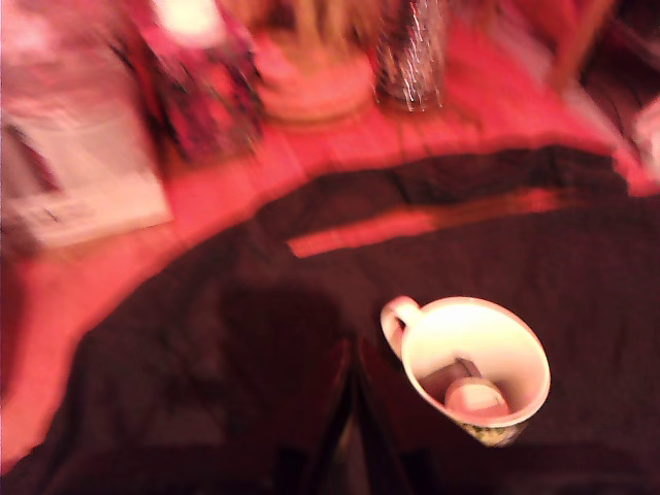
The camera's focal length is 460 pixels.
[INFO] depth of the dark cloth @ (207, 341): 36 centimeters
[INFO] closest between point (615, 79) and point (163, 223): Point (163, 223)
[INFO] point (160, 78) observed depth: 45 centimeters
